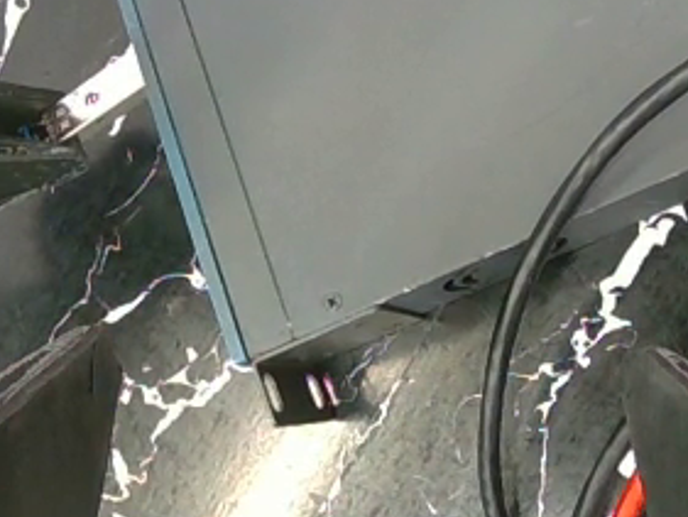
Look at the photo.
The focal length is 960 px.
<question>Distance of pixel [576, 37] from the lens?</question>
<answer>249 mm</answer>
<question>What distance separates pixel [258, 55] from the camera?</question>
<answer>284 mm</answer>
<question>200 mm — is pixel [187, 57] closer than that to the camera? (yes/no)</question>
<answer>No</answer>
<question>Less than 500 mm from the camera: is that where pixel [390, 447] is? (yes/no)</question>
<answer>Yes</answer>
